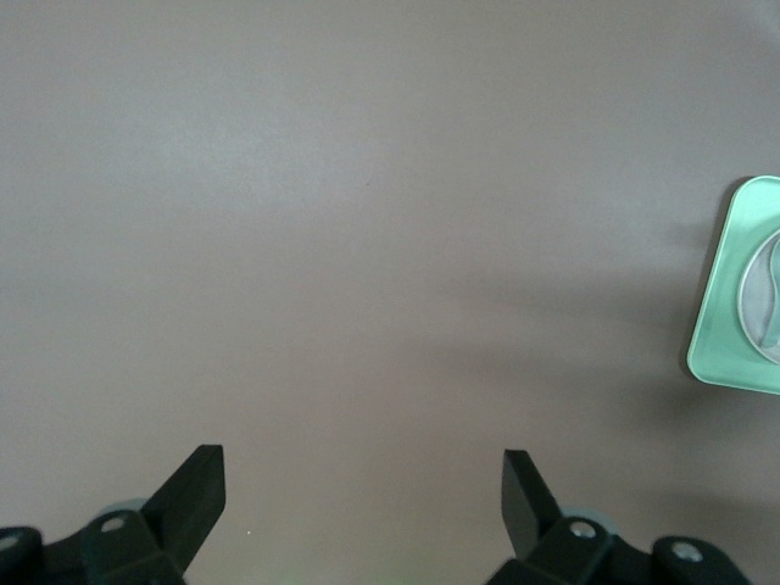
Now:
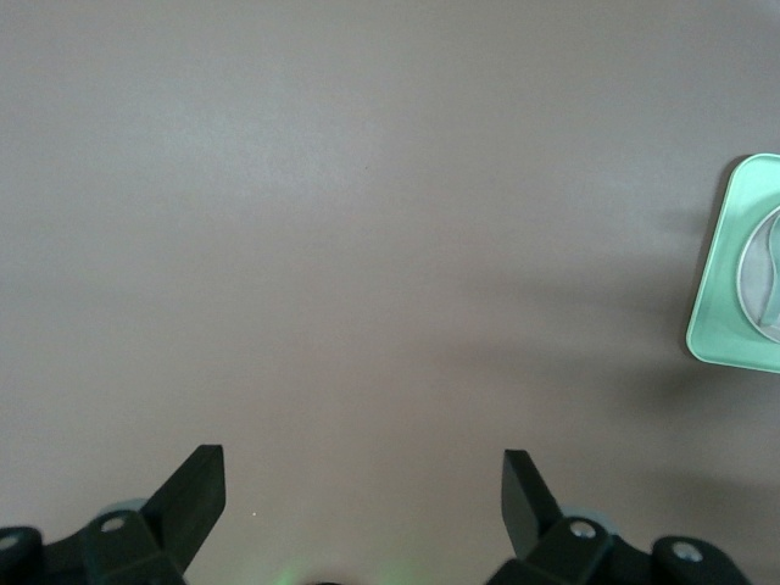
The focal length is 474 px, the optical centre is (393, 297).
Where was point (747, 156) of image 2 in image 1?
[749, 178]
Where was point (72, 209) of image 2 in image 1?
[68, 221]
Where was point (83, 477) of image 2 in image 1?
[74, 494]
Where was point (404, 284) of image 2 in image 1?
[404, 301]
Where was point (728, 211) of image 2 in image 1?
[730, 231]
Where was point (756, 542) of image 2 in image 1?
[757, 565]
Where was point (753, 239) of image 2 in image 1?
[755, 261]
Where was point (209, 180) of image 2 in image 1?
[208, 195]
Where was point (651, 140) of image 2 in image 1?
[653, 161]
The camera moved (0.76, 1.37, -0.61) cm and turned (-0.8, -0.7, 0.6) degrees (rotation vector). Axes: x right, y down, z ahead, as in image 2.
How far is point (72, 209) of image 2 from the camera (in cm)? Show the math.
Same point in image 1: (68, 221)
Lens distortion: small
With the camera's turn undone = (68, 221) rotated by (0.8, 0.7, -0.6) degrees = (75, 218)
Shift in y = 218 - 209 = 9 px, too small to triangulate
Depth ≈ 60.6 cm
